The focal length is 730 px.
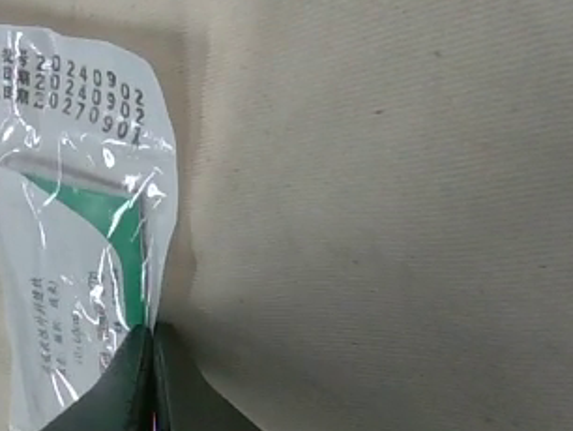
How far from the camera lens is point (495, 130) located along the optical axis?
0.301 ft

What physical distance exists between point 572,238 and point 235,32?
5.3 cm

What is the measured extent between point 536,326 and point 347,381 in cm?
3.3

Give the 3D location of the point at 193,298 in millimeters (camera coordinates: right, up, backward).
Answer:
(-17, -15, -133)

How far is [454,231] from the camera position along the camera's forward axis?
0.099 metres

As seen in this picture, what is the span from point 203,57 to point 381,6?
0.100 ft

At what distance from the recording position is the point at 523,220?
94 millimetres

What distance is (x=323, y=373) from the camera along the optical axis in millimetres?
121

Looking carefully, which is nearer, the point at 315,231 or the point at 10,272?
the point at 315,231

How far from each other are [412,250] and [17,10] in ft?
0.282

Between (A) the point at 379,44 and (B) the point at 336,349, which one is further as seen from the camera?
(B) the point at 336,349

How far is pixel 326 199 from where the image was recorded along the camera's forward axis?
109mm

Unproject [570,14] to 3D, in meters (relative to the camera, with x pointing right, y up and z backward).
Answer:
(0.030, 0.021, -0.083)

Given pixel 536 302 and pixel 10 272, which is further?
pixel 10 272

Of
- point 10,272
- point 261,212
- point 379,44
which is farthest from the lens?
point 10,272

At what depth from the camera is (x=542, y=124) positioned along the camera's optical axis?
0.089m

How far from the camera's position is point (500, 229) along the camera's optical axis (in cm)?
9.6

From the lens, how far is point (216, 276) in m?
0.128

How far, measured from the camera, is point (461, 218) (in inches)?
3.87

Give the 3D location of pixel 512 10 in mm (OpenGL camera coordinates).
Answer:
(25, 23, -86)

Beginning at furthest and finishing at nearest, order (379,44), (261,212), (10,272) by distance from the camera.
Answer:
(10,272) → (261,212) → (379,44)

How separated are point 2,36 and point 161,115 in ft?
0.138
